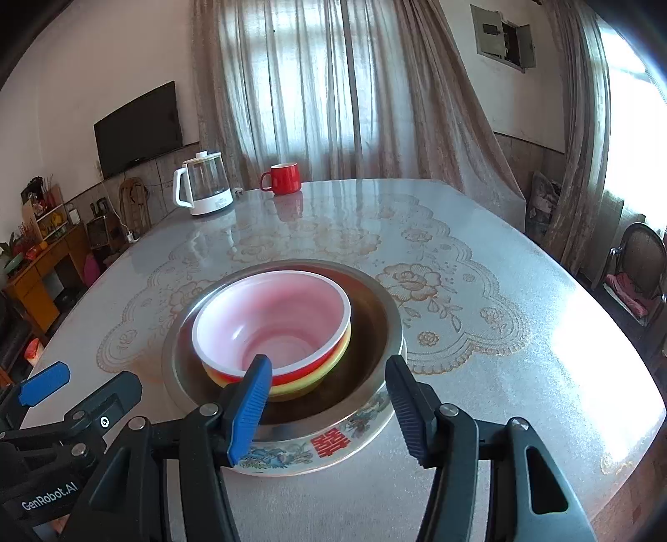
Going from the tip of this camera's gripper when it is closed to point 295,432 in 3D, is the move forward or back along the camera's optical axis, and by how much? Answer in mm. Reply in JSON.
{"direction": "back", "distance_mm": 21}

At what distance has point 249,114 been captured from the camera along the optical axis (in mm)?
1422

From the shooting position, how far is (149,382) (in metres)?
0.208

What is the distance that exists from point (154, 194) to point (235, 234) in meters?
1.946

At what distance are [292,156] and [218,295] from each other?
5.667 ft

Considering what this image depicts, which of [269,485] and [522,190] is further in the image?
[522,190]

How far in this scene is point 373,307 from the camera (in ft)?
0.618

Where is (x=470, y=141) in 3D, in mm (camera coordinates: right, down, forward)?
(993, -1035, 1353)

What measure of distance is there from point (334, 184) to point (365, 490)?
0.782 meters

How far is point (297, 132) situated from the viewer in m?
1.522

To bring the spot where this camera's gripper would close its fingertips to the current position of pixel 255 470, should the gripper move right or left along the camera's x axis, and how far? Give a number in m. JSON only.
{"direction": "left", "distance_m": 0.042}

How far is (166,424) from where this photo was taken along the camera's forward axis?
0.067 meters

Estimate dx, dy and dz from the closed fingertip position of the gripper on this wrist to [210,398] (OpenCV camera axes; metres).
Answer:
(-0.076, 0.032, 0.012)

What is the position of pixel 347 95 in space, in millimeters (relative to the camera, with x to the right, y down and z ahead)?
(141, -1321, 1361)

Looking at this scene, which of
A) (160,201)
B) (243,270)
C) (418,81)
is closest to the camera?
(243,270)

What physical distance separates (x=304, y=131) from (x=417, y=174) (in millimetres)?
842

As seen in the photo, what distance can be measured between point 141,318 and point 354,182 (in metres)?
0.695

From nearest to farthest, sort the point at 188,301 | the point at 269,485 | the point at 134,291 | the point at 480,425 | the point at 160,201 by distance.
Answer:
the point at 480,425 → the point at 269,485 → the point at 188,301 → the point at 134,291 → the point at 160,201

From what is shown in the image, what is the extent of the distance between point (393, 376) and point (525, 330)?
23.6 centimetres

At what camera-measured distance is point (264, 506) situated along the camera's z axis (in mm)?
123

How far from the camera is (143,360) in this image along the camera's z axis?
0.232m

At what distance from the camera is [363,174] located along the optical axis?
5.552ft

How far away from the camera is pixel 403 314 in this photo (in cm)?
27.1

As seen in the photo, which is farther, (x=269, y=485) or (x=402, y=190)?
(x=402, y=190)

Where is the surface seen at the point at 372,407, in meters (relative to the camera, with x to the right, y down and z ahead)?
(0.029, 0.073, 0.148)

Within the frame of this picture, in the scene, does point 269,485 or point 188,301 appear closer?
point 269,485

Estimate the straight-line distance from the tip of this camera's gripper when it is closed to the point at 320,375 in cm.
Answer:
2.3
